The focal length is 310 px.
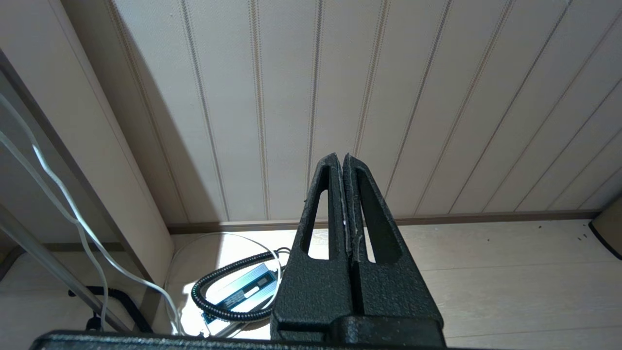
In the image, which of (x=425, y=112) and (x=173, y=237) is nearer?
(x=425, y=112)

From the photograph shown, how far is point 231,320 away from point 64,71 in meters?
0.466

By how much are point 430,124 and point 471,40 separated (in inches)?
5.93

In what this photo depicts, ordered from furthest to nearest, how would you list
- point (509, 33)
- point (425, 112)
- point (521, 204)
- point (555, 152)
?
1. point (521, 204)
2. point (555, 152)
3. point (425, 112)
4. point (509, 33)

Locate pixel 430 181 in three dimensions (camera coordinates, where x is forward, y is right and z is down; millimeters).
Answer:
(670, 252, 10)

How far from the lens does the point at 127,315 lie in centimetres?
62.0

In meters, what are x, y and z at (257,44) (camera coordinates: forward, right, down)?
(0.452, -0.080, -0.190)

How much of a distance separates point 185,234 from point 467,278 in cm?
65.4

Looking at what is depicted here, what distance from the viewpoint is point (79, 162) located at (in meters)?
0.401

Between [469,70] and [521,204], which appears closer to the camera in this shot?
[469,70]

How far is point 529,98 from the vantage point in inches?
20.98

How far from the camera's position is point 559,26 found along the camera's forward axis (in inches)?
17.73

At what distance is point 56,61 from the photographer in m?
0.370

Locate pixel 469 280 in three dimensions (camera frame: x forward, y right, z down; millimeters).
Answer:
(674, 340, 225)

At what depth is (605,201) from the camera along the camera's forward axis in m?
0.761

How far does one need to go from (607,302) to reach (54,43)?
1060 mm

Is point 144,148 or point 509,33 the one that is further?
point 144,148

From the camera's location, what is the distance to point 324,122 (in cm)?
55.4

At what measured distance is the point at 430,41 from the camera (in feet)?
1.503

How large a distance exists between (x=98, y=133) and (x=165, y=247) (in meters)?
0.308

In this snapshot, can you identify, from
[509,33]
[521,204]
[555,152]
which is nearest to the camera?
[509,33]

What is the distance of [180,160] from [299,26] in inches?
13.40

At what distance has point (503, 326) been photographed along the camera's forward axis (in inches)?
23.96
